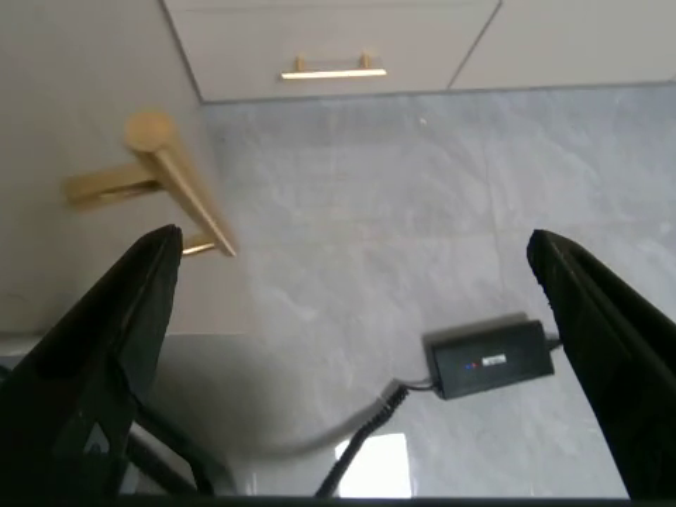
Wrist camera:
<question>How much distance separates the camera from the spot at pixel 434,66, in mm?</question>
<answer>It's roughly 665 millimetres from the lens.</answer>
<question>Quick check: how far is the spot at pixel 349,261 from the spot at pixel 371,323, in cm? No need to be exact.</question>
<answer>My estimate is 12 centimetres.</answer>
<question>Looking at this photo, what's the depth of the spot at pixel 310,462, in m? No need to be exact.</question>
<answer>0.79 metres, roughly.</answer>
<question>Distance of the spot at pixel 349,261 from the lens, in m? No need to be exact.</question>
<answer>The depth is 0.85 metres.</answer>
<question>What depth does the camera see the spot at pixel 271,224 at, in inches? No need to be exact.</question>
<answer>Maybe 33 inches.</answer>
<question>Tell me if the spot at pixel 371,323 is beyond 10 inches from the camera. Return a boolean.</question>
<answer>true</answer>
